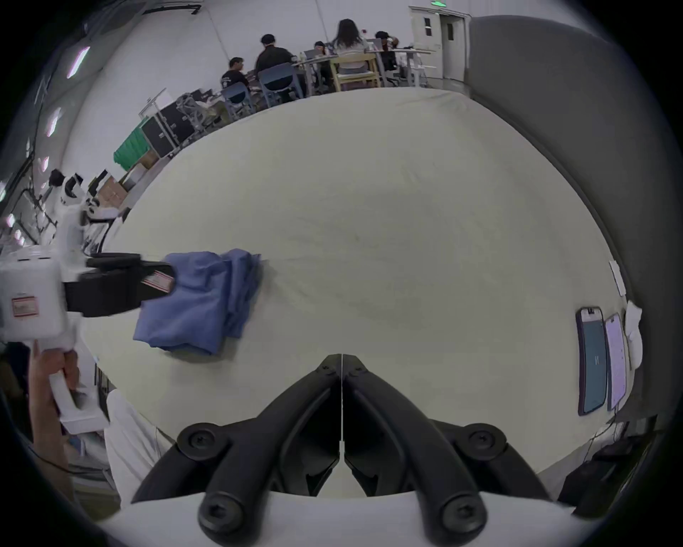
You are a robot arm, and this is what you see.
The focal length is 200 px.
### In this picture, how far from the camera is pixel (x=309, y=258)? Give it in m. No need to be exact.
In camera coordinates, pixel (x=309, y=258) has a depth of 0.29 m.

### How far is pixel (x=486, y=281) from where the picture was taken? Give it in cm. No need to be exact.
From the viewpoint of this photo, pixel (x=486, y=281) is 22 cm away.

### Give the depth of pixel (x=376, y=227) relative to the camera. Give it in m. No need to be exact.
The depth of pixel (x=376, y=227) is 0.29 m.

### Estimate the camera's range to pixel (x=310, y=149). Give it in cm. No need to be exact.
The range from the camera to pixel (x=310, y=149) is 46 cm.

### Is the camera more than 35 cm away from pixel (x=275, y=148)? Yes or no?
Yes.

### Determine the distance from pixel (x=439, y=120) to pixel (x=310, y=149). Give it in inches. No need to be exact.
Pixel (x=310, y=149) lies at a distance from pixel (x=439, y=120) of about 17 in.

